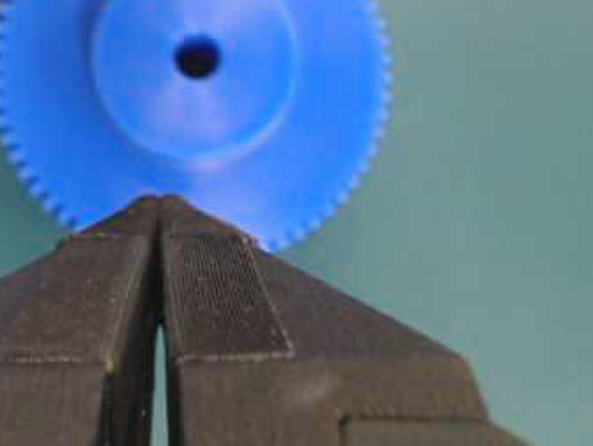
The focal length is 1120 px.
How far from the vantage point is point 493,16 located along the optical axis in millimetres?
318

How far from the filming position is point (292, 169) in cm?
28.7

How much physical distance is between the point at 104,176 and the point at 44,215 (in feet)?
0.077

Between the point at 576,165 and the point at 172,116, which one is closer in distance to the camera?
the point at 172,116

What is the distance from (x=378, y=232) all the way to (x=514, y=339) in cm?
4.7

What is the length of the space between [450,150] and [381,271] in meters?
0.039

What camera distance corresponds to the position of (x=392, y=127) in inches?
12.17

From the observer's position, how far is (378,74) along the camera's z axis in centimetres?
29.5

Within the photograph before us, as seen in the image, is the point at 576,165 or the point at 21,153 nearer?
the point at 21,153

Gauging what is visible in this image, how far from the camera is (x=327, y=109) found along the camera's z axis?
0.291m

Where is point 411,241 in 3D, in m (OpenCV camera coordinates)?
(0.031, 0.005, 0.307)

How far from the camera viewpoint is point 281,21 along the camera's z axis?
28.3 centimetres

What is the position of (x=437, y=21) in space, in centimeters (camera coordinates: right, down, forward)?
(3.9, -5.6, 31.5)

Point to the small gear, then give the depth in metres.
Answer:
[190,62], 0.285 metres

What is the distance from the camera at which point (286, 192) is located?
11.28 inches

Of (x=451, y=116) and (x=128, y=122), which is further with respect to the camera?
(x=451, y=116)

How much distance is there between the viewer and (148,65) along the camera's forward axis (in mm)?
274

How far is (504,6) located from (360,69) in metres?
0.053
